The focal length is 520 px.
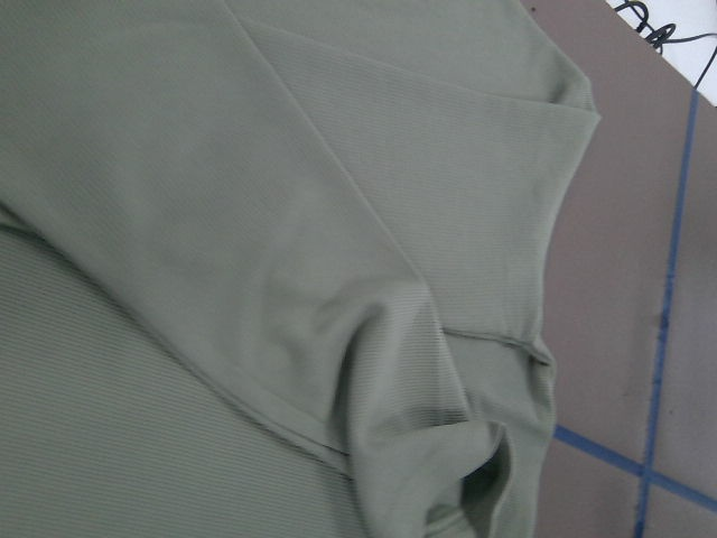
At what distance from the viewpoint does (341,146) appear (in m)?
0.321

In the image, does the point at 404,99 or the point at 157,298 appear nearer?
the point at 157,298

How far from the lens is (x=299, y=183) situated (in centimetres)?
30.2

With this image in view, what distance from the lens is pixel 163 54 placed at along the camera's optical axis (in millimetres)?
277

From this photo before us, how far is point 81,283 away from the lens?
24.2 centimetres

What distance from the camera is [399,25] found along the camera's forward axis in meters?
0.363

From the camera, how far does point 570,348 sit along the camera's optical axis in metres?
0.388

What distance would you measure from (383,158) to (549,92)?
0.184 meters

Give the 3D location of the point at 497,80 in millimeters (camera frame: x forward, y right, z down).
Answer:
(402, 107, -148)

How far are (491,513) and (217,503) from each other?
16.9cm

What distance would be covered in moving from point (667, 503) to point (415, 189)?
320 millimetres

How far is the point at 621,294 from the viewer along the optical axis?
0.426 m

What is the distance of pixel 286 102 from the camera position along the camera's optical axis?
30.7 centimetres

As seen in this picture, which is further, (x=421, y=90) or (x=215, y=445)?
(x=421, y=90)

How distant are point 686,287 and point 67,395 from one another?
19.26 inches

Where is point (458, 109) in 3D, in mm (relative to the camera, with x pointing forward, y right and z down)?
(375, 72, -117)

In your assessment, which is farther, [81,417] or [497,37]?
[497,37]

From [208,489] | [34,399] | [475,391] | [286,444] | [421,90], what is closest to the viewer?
[34,399]

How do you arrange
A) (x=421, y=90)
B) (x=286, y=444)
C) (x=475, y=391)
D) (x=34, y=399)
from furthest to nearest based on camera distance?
(x=421, y=90) > (x=475, y=391) > (x=286, y=444) > (x=34, y=399)

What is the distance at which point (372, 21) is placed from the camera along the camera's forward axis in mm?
352

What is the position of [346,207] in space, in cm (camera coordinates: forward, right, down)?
(31.4, -0.7, -3.9)

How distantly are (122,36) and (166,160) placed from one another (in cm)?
6.9

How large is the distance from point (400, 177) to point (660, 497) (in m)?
0.323
